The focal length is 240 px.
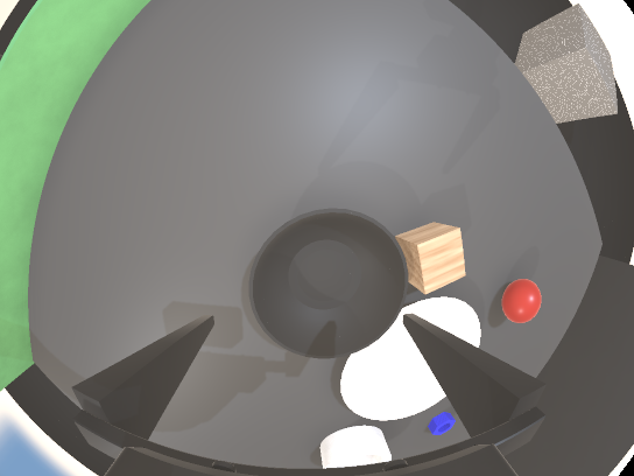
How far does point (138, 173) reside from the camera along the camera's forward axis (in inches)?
7.55

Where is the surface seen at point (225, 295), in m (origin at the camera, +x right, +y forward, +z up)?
(-0.089, 0.222, -0.057)

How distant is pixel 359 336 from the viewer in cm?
20.8

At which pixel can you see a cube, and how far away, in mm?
(432,256), 188 mm

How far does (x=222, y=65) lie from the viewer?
18.3cm

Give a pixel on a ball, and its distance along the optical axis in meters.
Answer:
(521, 301), 0.216 meters

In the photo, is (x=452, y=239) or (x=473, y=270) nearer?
(x=452, y=239)

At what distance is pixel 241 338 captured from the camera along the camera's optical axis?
0.232 m

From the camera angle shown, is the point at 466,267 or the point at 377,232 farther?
the point at 466,267

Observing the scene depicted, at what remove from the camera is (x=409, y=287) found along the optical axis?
9.50 inches

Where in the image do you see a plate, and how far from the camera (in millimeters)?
(400, 365), 255 millimeters

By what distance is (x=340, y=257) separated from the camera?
223mm

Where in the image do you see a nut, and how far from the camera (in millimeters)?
(441,420), 280 millimeters

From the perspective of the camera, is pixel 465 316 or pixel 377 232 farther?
pixel 465 316

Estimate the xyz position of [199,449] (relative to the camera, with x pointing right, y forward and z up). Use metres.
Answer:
(-0.189, 0.263, -0.352)

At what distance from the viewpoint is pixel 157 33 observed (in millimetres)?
163

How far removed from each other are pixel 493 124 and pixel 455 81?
0.071 m

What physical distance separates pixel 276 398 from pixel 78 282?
0.958 feet

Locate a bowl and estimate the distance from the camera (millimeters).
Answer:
(328,282), 226 millimeters

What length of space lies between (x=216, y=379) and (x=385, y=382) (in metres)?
0.204

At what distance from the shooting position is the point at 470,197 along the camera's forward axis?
232mm

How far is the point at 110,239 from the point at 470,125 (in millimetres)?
420
